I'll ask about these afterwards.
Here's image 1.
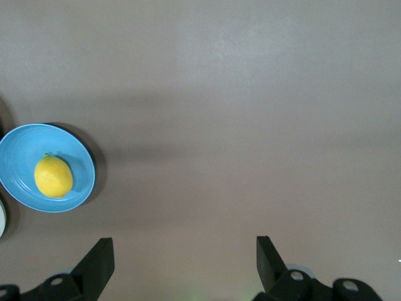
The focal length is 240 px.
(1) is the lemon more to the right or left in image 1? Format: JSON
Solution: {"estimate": "left"}
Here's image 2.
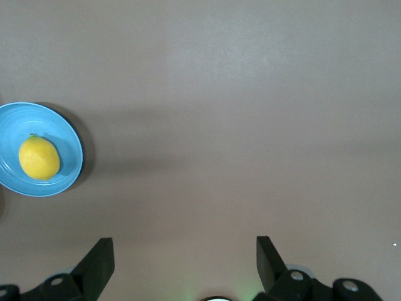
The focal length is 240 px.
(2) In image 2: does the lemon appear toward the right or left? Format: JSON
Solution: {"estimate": "left"}
